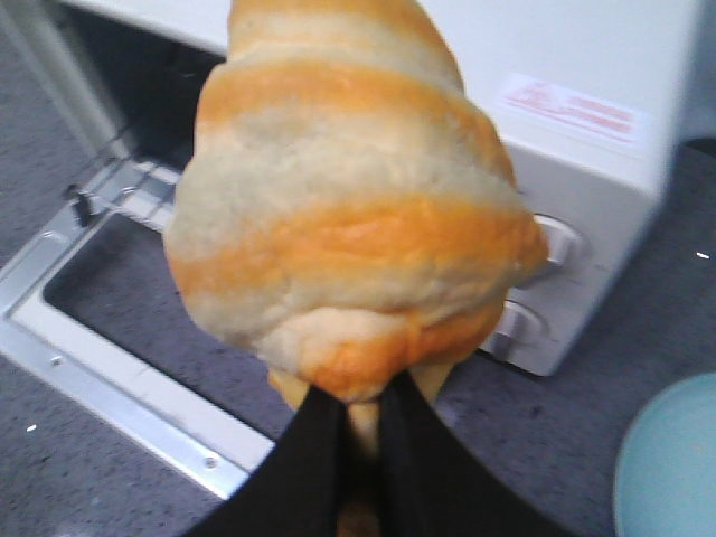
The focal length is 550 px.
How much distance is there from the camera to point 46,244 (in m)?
0.42

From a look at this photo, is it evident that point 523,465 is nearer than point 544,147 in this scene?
No

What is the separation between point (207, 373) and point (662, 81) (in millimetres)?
312

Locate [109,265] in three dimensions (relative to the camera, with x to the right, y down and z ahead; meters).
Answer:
(-0.195, 0.007, 0.424)

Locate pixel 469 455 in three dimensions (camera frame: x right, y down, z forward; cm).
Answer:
(1.5, 2.9, 7.9)

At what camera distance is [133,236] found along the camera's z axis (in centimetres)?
44.0

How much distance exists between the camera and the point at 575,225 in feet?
0.78

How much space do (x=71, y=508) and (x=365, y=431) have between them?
30.9cm

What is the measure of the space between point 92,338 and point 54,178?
178mm

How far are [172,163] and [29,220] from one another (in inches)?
5.07

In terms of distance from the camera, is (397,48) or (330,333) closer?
(330,333)

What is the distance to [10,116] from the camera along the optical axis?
52.7cm

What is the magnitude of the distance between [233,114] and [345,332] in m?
0.05

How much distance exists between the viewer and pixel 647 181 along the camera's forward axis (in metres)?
0.21

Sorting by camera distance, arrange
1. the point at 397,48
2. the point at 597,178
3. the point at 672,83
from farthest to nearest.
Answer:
the point at 672,83
the point at 597,178
the point at 397,48

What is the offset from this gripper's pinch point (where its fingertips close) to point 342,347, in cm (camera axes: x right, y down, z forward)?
(-0.4, -1.6, -2.2)

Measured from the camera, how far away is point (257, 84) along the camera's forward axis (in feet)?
0.36

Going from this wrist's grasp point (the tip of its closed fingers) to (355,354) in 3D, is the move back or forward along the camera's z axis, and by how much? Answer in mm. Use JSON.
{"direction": "back", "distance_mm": 22}

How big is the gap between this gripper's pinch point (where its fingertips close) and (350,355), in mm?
27

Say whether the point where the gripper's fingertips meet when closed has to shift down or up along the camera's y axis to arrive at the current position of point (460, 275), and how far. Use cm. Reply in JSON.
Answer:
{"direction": "up", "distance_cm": 2.8}

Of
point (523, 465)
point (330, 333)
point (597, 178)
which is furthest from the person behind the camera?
point (523, 465)

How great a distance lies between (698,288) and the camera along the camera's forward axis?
0.42 meters

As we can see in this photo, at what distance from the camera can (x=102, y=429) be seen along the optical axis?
351 mm

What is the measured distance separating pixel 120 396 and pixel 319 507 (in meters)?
0.33

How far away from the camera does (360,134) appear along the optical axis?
0.10 metres

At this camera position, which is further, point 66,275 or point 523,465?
point 66,275

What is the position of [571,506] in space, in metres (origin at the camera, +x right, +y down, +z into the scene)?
(0.125, 0.149, 0.330)
